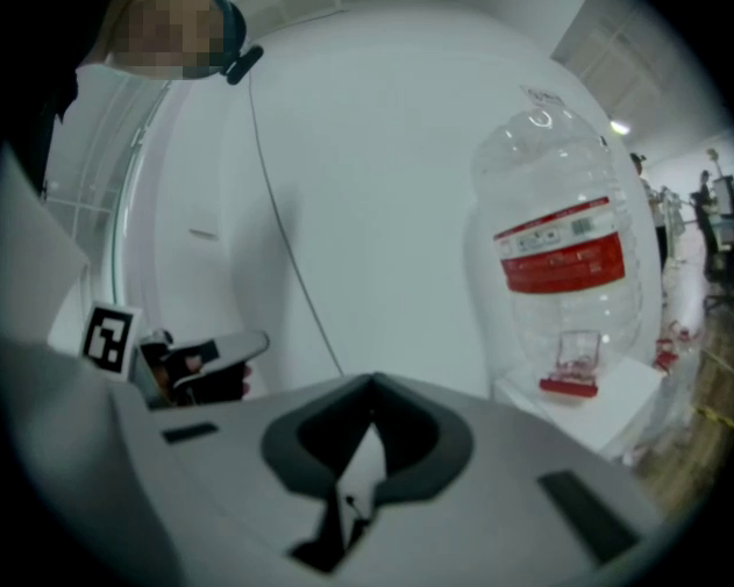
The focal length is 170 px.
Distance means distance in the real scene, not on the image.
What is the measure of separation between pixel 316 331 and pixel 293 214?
29.9 cm

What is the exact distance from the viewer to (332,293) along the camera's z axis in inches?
15.72

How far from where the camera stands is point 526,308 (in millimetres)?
235

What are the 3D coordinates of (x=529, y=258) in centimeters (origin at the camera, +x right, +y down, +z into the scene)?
(22.1, -4.7, 18.5)

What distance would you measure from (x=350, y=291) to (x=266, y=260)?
0.239 m

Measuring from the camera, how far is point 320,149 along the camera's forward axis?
0.386 m

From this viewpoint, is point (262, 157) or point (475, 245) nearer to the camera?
point (475, 245)

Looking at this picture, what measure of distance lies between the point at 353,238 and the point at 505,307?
1.279 ft

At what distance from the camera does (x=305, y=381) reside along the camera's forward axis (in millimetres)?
420

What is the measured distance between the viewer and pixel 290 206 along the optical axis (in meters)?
0.404

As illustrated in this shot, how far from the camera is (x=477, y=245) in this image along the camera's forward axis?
350mm

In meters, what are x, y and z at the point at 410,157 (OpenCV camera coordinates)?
(0.104, -0.332, 0.358)

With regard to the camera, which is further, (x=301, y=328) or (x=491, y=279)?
(x=301, y=328)

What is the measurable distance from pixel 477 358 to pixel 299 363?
1.438 feet

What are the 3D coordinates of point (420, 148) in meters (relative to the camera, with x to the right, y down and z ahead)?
(0.132, -0.362, 0.352)

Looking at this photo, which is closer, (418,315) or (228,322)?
(418,315)

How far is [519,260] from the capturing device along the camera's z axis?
20.6 cm

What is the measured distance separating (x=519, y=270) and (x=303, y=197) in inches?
18.92

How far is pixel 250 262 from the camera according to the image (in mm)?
427

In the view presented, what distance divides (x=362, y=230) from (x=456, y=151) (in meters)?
0.321

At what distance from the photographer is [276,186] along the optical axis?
407 millimetres
